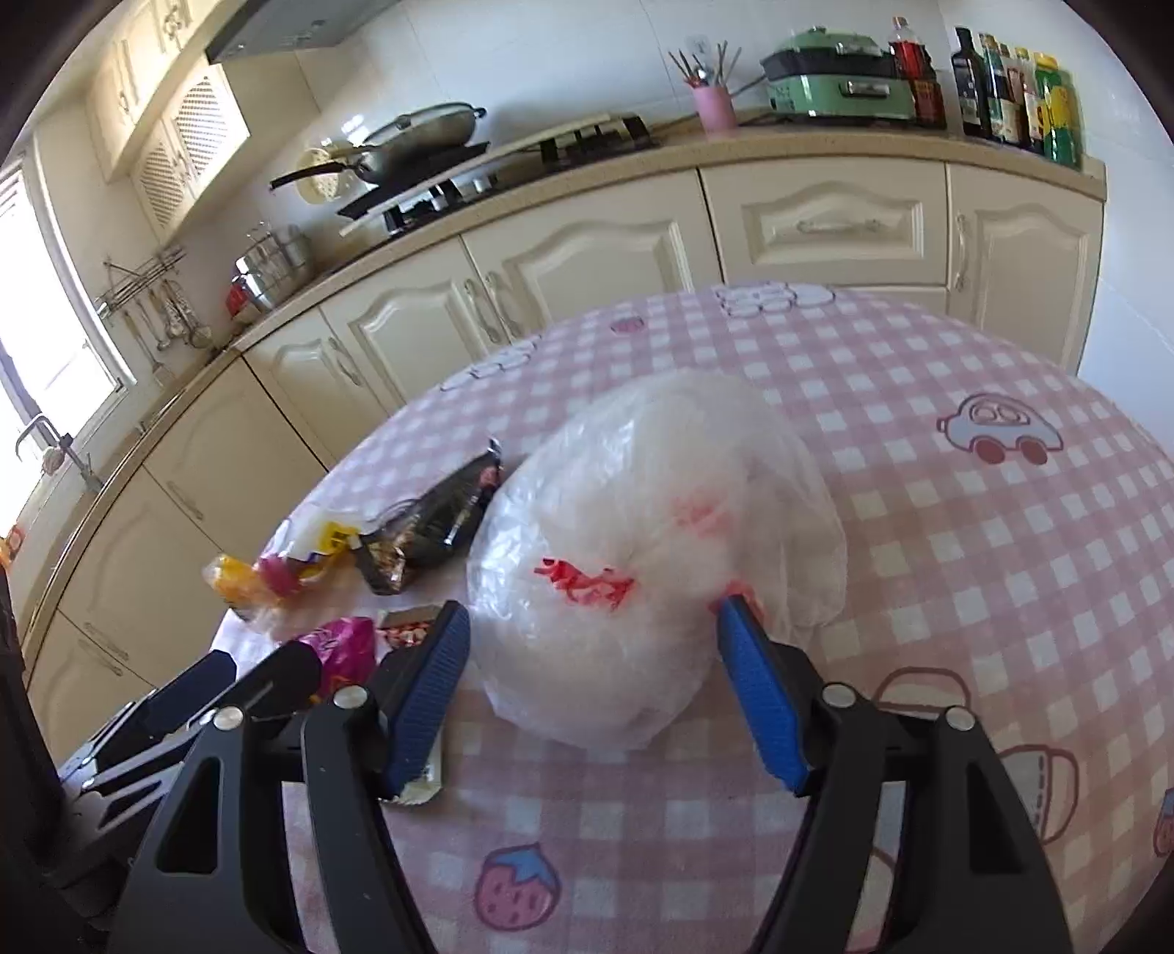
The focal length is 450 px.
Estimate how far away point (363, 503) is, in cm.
24.7
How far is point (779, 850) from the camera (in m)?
0.082
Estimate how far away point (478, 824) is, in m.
0.109
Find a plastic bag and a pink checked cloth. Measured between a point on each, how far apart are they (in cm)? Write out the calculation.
Plastic bag: pixel (679, 494), depth ≈ 11.2 cm
Pink checked cloth: pixel (960, 501), depth ≈ 12.8 cm
Difference in the image plane ≈ 11.6 cm
Depth difference = 12.8 - 11.2 = 1.6 cm
Straight-line distance = sqrt(difference in the image plane^2 + depth difference^2) = sqrt(11.6^2 + 1.6^2) = 11.7 cm
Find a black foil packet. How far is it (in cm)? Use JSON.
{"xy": [438, 525], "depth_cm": 19.4}
